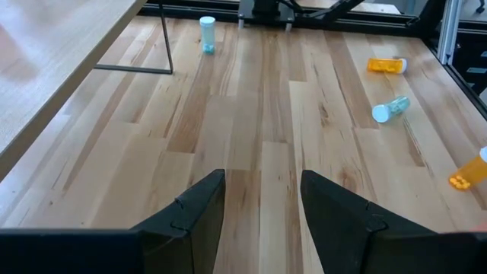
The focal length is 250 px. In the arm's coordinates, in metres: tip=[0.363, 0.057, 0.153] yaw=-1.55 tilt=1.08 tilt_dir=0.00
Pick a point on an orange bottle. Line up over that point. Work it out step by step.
Orange bottle: pixel (470, 173)
Where the gripper would land: below the image
Error right in the image ≈ 0.267 m
Error up in the image ≈ 0.107 m
Image right, in the arm's axes = (cos(yaw), sin(yaw)) = (cos(-1.55), sin(-1.55)) = (0.021, -1.000)
Image up, in the arm's axes = (-sin(yaw), cos(yaw)) = (1.000, 0.021)
Move = error right * image right + error up * image up = 0.267 * (0.021, -1.000) + 0.107 * (1.000, 0.021) = (0.113, -0.265) m
New position = tip + move = (0.363, 0.057) + (0.113, -0.265) = (0.476, -0.208) m
Length of the move = sqrt(0.113^2 + (-0.265)^2) = 0.288 m
Lined up already (within 0.02 m)? 0.288 >= 0.02, so no
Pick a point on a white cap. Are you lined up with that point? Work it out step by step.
White cap: pixel (381, 113)
Where the gripper would land: below the image
Error right in the image ≈ 0.201 m
Error up in the image ≈ 0.218 m
Image right, in the arm's axes = (cos(yaw), sin(yaw)) = (cos(-1.55), sin(-1.55)) = (0.021, -1.000)
Image up, in the arm's axes = (-sin(yaw), cos(yaw)) = (1.000, 0.021)
Move = error right * image right + error up * image up = 0.201 * (0.021, -1.000) + 0.218 * (1.000, 0.021) = (0.222, -0.196) m
New position = tip + move = (0.363, 0.057) + (0.222, -0.196) = (0.585, -0.139) m
Length of the move = sqrt(0.222^2 + (-0.196)^2) = 0.296 m
Lined up (within 0.02 m)? 0.296 >= 0.02, so no
